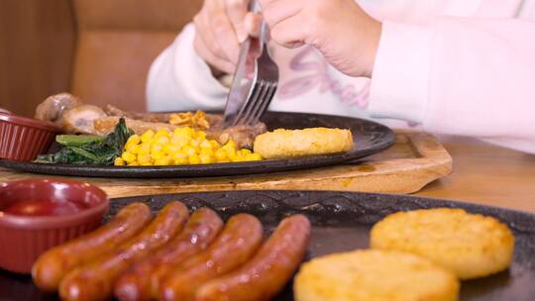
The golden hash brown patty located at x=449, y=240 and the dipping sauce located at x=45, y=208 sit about 0.206 meters from each other.
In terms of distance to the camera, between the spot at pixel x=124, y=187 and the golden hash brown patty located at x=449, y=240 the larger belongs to the spot at pixel x=124, y=187.
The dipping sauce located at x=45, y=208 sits 0.581 meters from the camera.
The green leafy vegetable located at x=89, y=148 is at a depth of 0.779 meters.
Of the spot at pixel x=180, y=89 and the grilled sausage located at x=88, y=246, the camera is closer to the grilled sausage located at x=88, y=246.
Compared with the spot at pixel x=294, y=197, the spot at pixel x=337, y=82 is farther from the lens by 0.423 meters.
